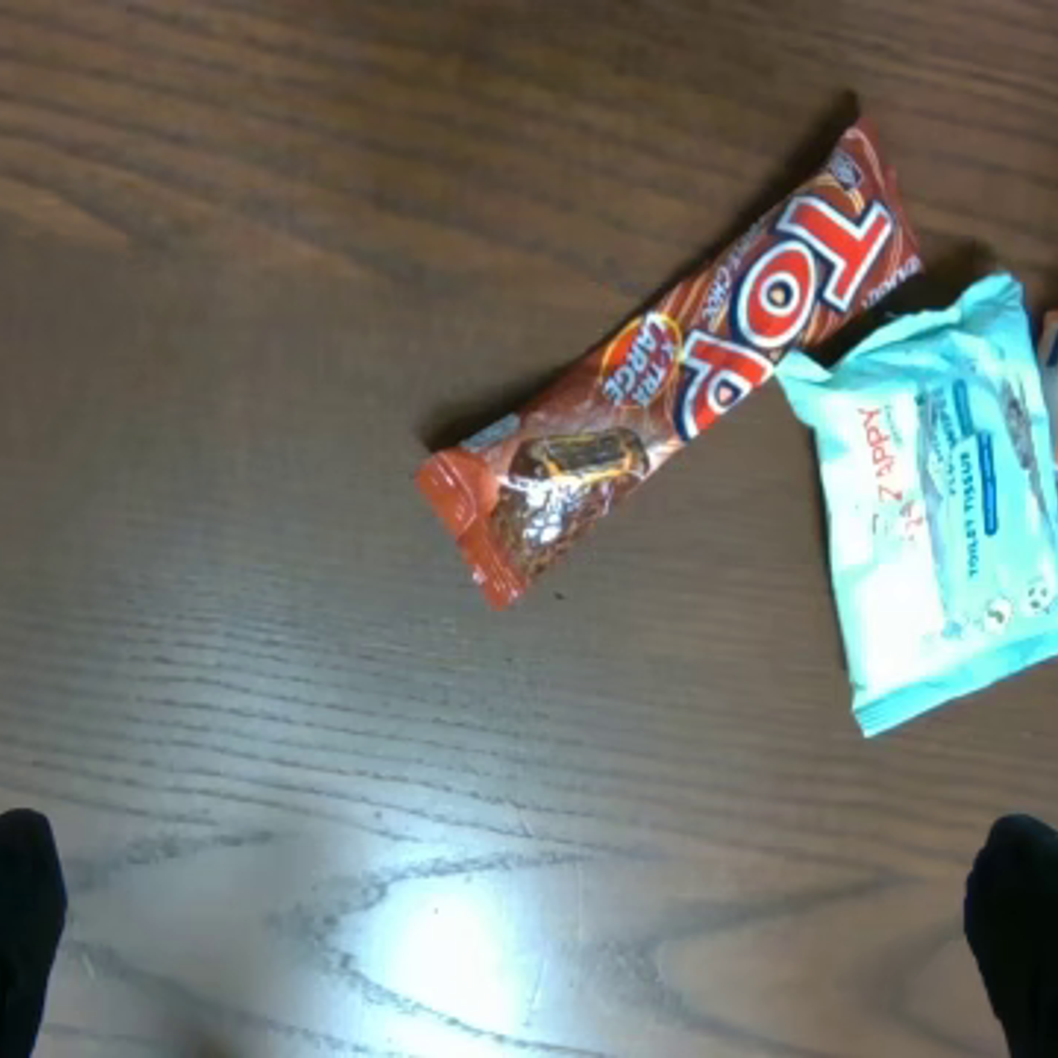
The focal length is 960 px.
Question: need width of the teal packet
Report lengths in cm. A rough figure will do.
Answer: 7

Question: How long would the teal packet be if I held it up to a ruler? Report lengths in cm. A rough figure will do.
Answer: 12

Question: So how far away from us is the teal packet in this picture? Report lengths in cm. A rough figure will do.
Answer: 28

